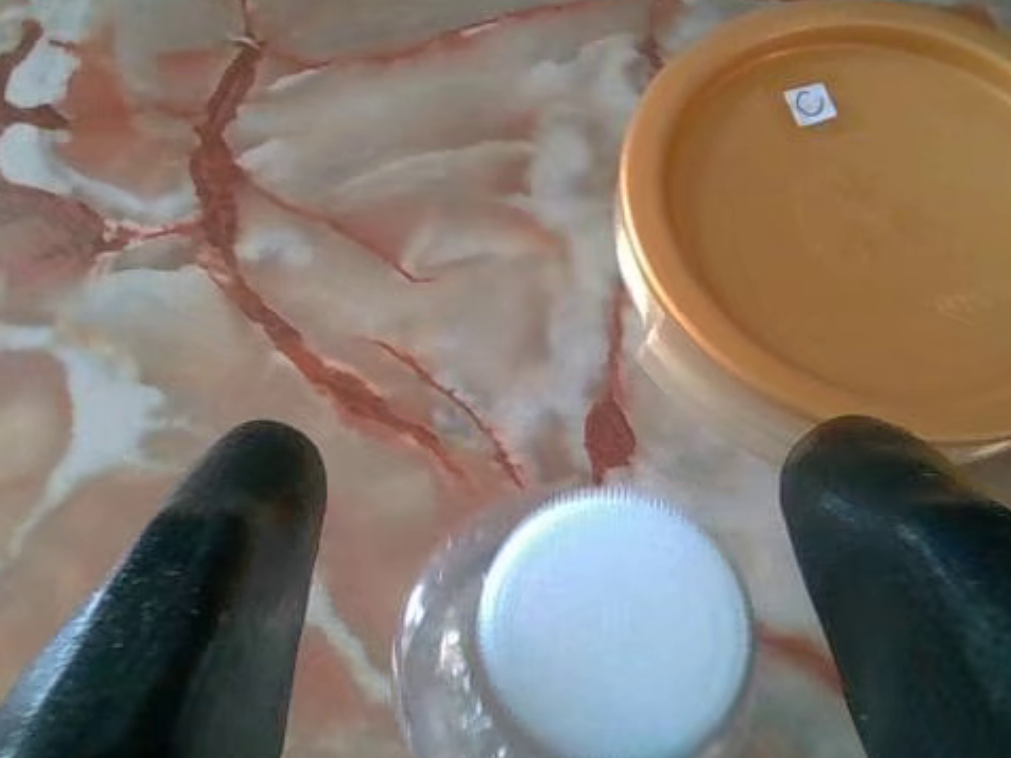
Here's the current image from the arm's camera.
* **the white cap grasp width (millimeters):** 28
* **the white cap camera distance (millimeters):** 87
